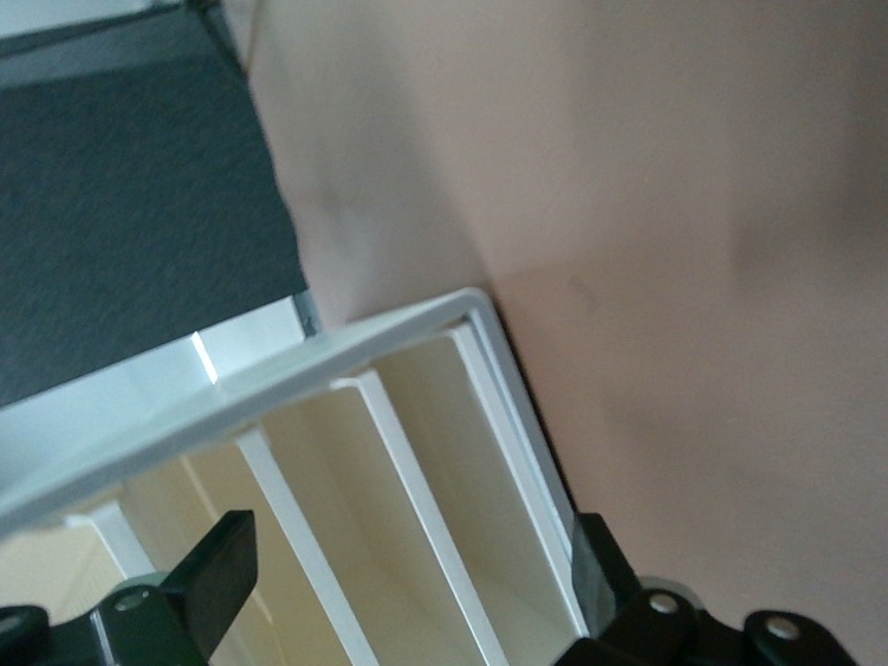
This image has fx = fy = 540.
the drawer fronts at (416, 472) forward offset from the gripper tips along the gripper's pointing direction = 5.5 inches
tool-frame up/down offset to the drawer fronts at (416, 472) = down 1.0 inches
